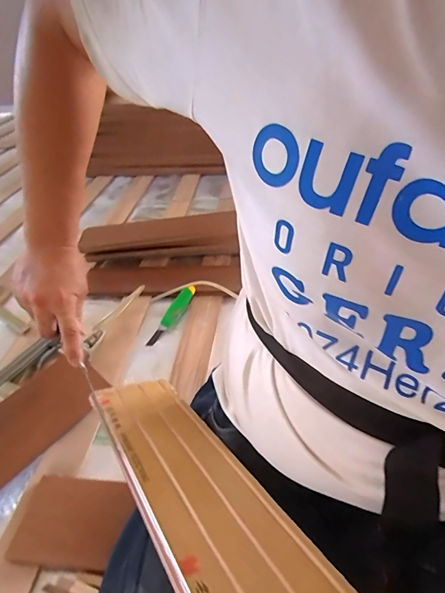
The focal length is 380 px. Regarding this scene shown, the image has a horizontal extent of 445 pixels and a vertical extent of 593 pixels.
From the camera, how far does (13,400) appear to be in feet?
2.301

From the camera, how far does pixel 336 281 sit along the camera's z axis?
206mm

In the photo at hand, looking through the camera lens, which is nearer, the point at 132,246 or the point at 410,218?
the point at 410,218

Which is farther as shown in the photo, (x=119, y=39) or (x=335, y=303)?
(x=119, y=39)

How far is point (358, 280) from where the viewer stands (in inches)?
7.87

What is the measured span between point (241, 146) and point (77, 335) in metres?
0.354

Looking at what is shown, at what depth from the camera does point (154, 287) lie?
119.0 cm

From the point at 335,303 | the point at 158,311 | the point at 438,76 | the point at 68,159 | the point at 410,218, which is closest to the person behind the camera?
the point at 438,76

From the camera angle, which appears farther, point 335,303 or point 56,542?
point 56,542

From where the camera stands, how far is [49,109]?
0.377 m

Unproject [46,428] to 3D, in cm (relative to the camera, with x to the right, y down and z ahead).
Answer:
(-31.7, 23.8, 68.0)

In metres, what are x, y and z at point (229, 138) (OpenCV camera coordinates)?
(0.004, -0.094, 0.223)

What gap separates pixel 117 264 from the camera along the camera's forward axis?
117.9 centimetres

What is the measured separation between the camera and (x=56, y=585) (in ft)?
1.764

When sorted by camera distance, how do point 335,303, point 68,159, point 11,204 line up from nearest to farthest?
1. point 335,303
2. point 68,159
3. point 11,204

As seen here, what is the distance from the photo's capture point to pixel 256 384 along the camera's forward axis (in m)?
0.325

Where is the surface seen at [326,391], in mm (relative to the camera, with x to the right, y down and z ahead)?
(79, 72, 288)

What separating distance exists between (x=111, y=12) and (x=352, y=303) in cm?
26.4

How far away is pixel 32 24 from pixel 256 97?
0.277 m

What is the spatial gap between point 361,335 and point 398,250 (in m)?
0.057

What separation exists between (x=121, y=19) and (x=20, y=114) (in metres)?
0.179

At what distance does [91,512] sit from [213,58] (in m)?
0.669

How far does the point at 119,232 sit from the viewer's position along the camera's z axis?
1181 mm
